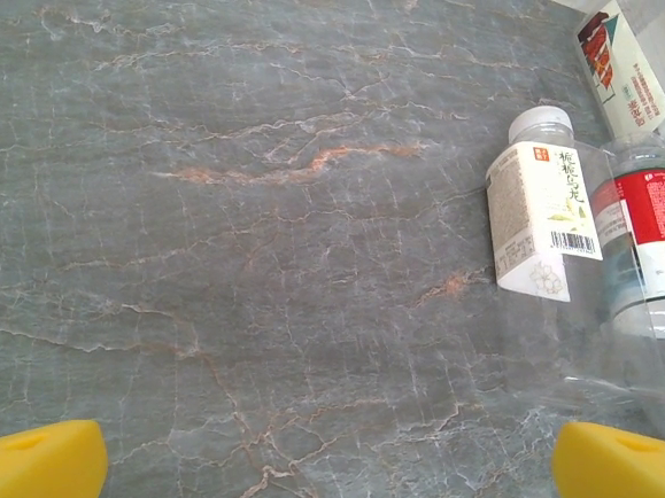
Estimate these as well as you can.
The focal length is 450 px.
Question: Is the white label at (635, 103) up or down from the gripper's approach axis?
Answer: up

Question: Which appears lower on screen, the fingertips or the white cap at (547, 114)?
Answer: the fingertips

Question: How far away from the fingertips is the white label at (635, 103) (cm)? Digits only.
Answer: 39

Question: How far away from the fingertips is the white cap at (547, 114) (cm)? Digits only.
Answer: 29

